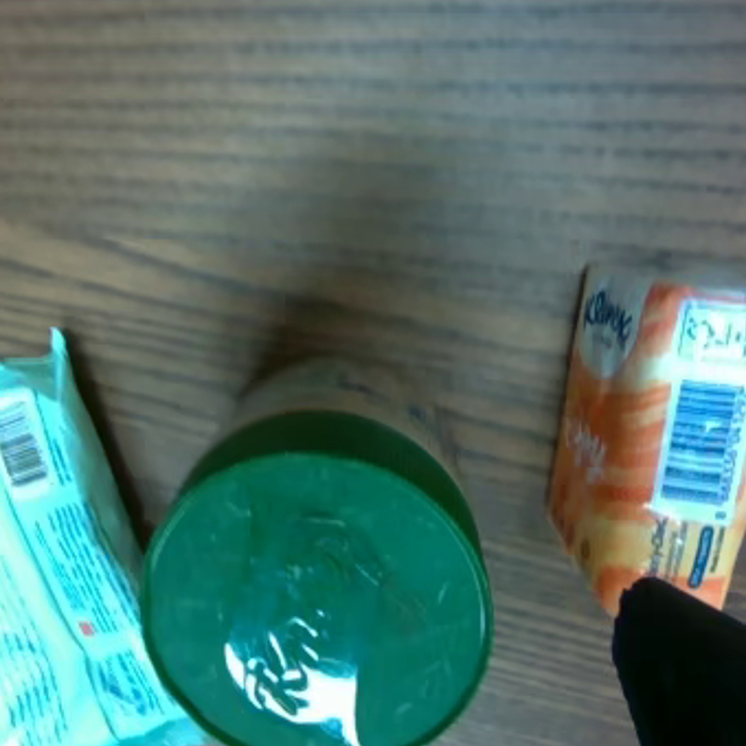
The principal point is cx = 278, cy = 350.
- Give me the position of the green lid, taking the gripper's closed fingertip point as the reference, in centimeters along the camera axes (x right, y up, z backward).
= (0.7, -0.7, -2.8)
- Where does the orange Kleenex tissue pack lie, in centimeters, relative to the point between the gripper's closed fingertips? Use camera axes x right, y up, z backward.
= (8.2, 3.8, -4.6)
